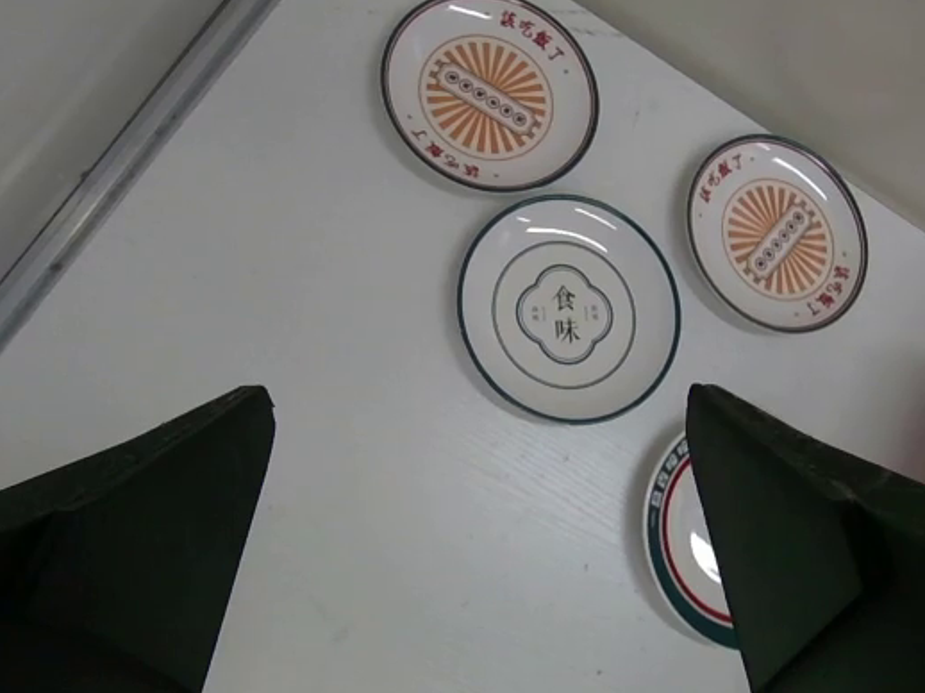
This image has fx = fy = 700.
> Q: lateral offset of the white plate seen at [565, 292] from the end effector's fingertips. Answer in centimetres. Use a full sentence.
Measured sideways from the fingers, the position of the white plate seen at [565, 292] is 5.6 cm to the right.
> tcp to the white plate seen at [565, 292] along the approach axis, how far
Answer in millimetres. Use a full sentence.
The white plate seen at [565, 292] lies ahead of the gripper tips, along the gripper axis, by 282 mm.
